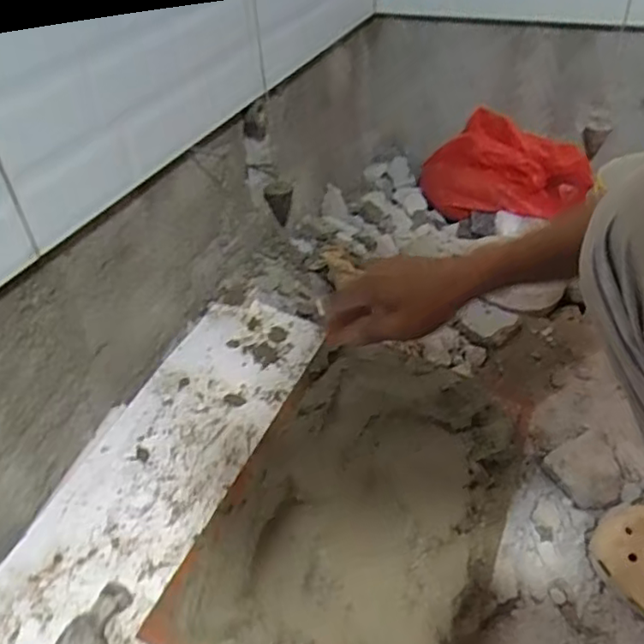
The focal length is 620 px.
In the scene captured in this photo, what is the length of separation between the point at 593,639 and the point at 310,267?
22.55 inches

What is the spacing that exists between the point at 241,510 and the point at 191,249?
1.111 feet

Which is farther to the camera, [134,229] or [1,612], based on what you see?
[134,229]

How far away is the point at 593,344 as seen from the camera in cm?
81.3

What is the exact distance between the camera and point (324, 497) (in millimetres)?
576

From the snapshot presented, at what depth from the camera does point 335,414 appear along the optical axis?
64.1 centimetres

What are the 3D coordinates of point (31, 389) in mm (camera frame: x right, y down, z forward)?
(-263, 61, 556)

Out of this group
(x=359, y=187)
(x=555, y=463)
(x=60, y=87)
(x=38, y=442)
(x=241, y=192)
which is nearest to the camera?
(x=60, y=87)

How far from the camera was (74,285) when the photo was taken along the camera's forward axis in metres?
0.584

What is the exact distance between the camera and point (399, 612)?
50.6cm

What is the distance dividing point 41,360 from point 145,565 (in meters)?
0.209

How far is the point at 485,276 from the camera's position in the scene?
517 mm

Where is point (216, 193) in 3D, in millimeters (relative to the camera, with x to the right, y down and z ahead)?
(-136, -166, 792)

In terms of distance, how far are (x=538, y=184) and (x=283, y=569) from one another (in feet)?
2.514

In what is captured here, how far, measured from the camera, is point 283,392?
2.275 ft

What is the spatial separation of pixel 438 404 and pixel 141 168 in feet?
1.470

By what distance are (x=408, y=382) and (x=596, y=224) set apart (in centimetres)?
34.0

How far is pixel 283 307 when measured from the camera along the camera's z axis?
31.98 inches

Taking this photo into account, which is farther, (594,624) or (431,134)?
(431,134)

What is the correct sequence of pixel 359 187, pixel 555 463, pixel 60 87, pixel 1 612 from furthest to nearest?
1. pixel 359 187
2. pixel 555 463
3. pixel 1 612
4. pixel 60 87

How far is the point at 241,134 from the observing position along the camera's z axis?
2.646 ft

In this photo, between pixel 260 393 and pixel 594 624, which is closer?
pixel 594 624

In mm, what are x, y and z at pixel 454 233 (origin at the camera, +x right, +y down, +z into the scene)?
(229, -153, 1065)
